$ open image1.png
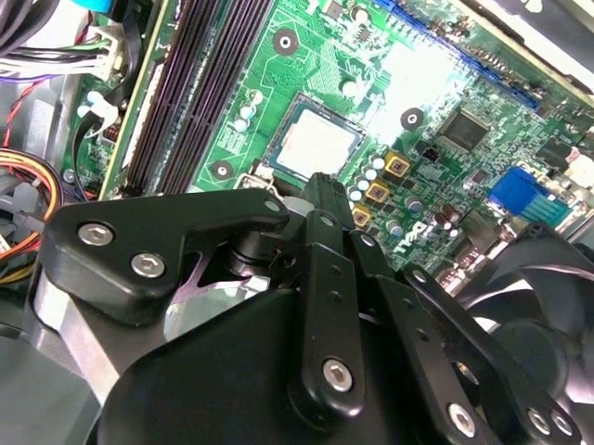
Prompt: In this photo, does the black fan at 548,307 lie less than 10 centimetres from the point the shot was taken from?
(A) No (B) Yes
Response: A

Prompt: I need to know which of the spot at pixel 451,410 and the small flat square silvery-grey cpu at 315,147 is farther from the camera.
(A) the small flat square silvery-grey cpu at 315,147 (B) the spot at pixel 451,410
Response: A

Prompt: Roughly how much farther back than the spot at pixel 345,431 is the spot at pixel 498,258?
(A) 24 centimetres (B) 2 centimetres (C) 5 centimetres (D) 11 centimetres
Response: D

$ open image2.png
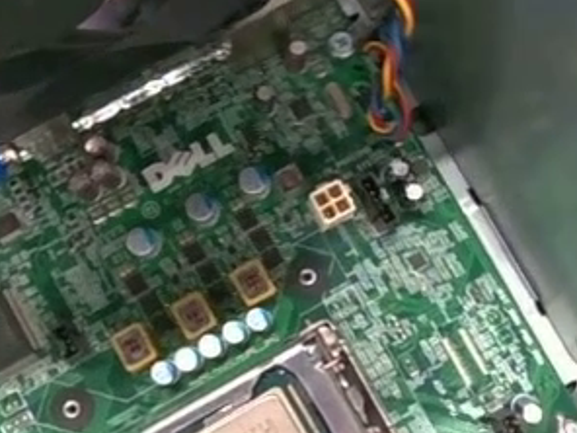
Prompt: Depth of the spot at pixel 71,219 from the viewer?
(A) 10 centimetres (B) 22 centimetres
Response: B

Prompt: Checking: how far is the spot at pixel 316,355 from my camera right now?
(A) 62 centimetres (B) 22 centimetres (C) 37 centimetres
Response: B

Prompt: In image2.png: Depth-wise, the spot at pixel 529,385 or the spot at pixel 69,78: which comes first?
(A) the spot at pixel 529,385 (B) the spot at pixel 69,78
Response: B

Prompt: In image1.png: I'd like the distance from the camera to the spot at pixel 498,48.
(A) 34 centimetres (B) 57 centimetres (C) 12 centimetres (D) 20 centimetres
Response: C

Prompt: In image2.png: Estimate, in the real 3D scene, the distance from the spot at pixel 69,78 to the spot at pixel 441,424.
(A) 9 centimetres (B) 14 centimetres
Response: B

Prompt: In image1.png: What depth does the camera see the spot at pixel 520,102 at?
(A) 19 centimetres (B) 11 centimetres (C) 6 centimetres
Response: A

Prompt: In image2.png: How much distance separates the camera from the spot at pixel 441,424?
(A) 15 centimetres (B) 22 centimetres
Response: B

